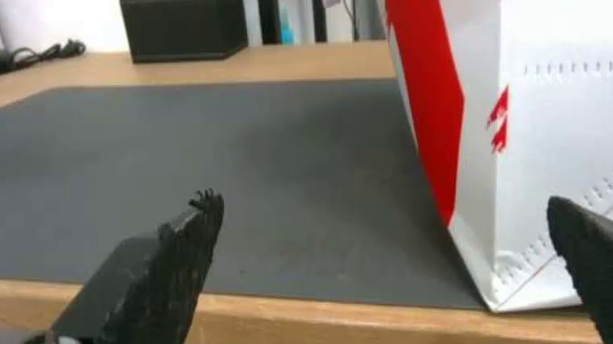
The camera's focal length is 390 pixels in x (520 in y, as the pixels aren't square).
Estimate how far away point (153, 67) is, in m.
0.756
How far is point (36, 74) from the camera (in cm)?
78.5
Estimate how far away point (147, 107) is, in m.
0.566
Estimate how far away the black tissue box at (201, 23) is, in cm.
75.1
